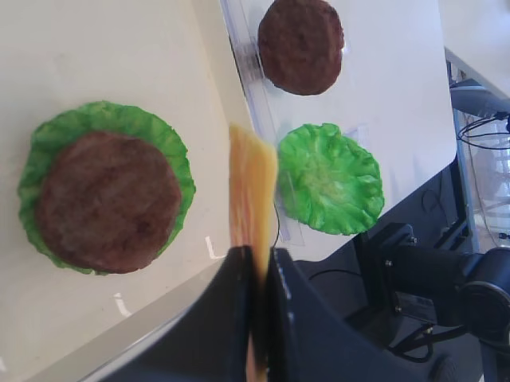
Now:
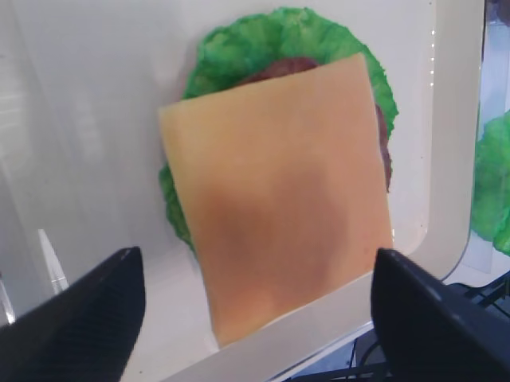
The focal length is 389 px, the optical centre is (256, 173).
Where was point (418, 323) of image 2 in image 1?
on the gripper
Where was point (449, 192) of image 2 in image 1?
hidden
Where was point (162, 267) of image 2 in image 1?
[40, 279]
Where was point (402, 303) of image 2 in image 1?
on the gripper
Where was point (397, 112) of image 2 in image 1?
[186, 150]
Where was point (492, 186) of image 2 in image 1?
[293, 185]
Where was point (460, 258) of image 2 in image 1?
[279, 238]
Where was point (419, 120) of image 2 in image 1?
[224, 151]
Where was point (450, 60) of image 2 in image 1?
[232, 109]
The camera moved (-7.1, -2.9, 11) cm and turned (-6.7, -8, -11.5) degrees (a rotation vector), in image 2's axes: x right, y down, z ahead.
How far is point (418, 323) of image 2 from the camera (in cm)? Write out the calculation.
In image 1: it moves with the camera, so can't triangulate
Estimated depth ≈ 8.9 cm
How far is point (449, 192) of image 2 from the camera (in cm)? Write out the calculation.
In image 1: hidden, so can't triangulate
Estimated depth ≈ 25.7 cm
